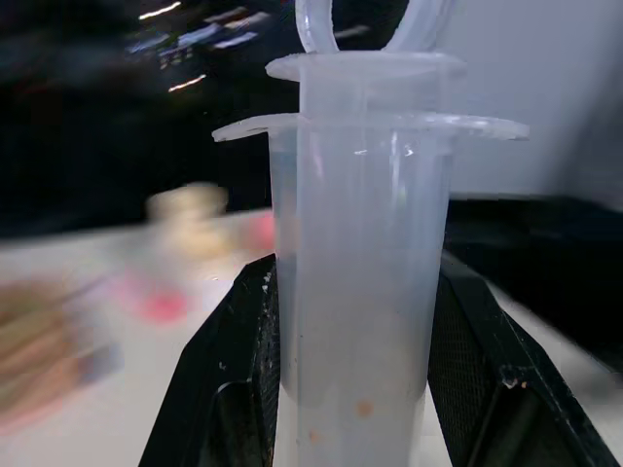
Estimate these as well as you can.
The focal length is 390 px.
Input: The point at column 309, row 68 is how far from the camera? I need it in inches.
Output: ~2.8 in
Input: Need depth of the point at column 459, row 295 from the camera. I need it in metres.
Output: ~0.074 m
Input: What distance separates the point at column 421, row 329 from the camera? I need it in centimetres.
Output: ~7.9 cm
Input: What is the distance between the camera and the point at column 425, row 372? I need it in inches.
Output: ~3.4 in
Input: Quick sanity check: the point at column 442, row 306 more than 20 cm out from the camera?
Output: No
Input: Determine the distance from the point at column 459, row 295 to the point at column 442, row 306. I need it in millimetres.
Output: ~7 mm
